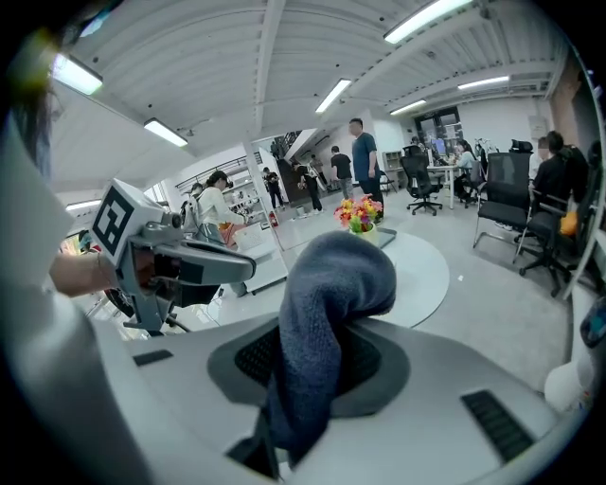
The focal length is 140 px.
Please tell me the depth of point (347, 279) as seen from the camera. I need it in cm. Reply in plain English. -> In camera coordinates, point (347, 279) has a depth of 8.0 cm.
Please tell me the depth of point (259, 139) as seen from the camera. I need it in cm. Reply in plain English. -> In camera coordinates, point (259, 139) has a depth of 339.0 cm.
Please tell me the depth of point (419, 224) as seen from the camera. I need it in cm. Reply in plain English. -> In camera coordinates, point (419, 224) has a depth of 176.4 cm.
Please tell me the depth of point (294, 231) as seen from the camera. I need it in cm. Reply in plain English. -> In camera coordinates, point (294, 231) has a depth of 311.4 cm.
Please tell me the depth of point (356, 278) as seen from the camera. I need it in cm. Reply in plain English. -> In camera coordinates, point (356, 278) has a depth of 8.4 cm.
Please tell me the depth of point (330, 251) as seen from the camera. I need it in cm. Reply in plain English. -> In camera coordinates, point (330, 251) has a depth of 9.6 cm.
